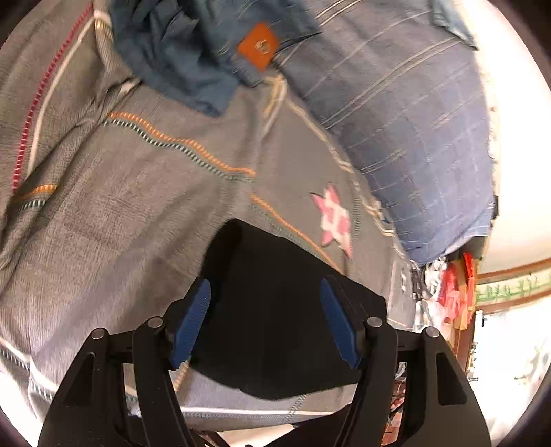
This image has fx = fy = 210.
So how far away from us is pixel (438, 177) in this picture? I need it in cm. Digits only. 43.0
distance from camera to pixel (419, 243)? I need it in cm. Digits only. 65.4
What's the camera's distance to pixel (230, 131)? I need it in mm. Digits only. 194
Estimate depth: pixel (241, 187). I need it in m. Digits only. 0.187
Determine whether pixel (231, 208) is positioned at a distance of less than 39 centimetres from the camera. Yes.
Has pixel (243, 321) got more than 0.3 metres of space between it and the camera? No.
